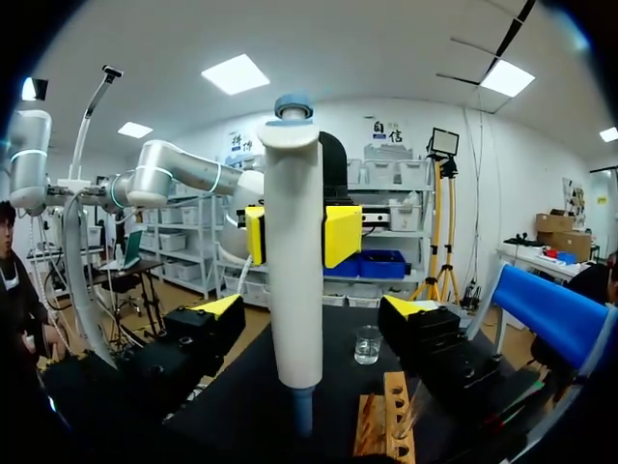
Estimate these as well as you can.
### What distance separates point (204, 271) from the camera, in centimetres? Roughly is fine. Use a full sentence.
Relative to the camera, point (204, 271) sits at a depth of 227 cm.

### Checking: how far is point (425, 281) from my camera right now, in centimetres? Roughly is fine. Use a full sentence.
The camera sees point (425, 281) at a depth of 156 cm.

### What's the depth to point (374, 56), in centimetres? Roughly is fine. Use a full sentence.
Looking through the camera, point (374, 56) is about 140 cm away.

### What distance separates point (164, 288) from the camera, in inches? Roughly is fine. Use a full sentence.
Point (164, 288) is at a depth of 95 in.

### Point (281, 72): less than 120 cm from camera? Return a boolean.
false

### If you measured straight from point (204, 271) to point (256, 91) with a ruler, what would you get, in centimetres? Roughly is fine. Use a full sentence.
The direct distance between point (204, 271) and point (256, 91) works out to 237 cm.

